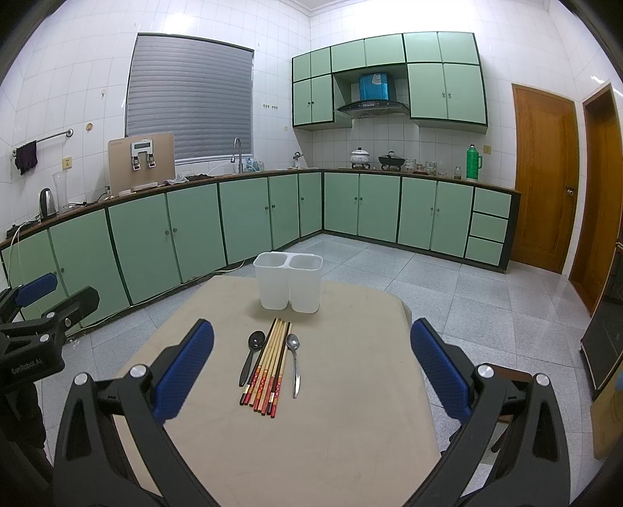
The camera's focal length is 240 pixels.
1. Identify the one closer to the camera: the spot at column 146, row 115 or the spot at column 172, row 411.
the spot at column 172, row 411
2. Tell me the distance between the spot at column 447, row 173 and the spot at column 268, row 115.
roughly 216 cm
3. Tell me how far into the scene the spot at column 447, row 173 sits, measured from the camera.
roughly 222 cm
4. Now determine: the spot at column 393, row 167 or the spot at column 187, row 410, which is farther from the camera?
the spot at column 393, row 167
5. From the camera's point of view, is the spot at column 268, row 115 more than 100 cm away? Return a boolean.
true
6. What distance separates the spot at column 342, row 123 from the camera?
roughly 259 cm
